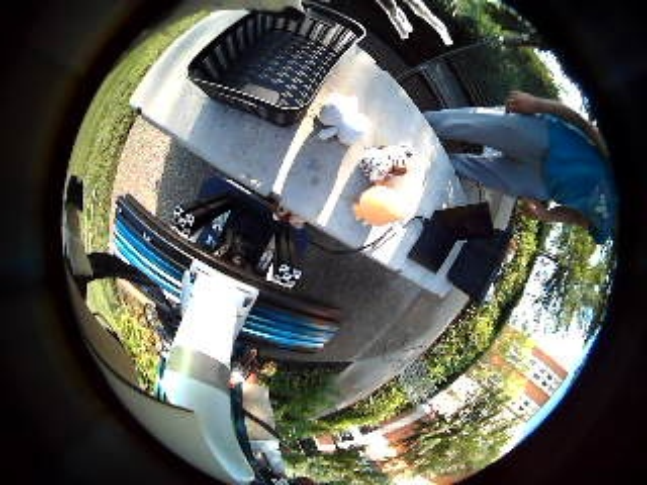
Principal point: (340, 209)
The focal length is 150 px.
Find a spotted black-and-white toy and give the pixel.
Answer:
[387, 160]

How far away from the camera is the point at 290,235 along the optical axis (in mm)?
461

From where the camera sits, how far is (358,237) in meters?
0.522

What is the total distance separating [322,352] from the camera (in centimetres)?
138.0

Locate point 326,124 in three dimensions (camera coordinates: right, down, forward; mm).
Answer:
(-28, -250, 340)

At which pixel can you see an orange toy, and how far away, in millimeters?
(385, 205), 405 millimeters

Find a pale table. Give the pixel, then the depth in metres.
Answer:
(233,132), 0.299 metres

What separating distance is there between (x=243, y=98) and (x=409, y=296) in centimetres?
203.7

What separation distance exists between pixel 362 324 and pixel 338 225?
4.796ft

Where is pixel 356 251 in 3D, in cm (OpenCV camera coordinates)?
(6.9, 10.1, 54.2)

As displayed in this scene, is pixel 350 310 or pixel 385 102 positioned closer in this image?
pixel 385 102

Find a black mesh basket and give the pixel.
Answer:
(271, 59)

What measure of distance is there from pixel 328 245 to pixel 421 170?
0.752 m

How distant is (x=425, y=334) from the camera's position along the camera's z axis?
231.0 cm

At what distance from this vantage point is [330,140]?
0.392m

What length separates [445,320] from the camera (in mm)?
2535

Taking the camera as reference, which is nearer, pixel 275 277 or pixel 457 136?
pixel 275 277

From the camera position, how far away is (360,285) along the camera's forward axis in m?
1.264

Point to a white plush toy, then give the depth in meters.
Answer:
(342, 118), 0.319 meters

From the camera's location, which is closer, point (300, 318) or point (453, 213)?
point (300, 318)

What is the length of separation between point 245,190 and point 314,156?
31.4 centimetres

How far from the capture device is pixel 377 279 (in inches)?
51.69
